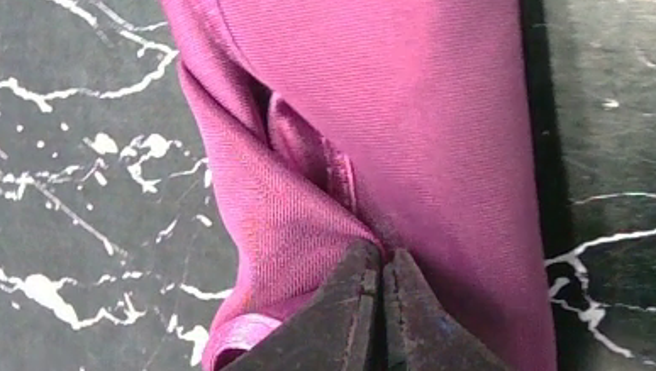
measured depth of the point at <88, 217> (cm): 22.6
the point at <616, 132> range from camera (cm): 12.6
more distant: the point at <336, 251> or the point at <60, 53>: point at <60, 53>
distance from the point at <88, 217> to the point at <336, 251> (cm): 11.3
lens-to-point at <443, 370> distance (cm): 8.3
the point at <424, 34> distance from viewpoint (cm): 12.2
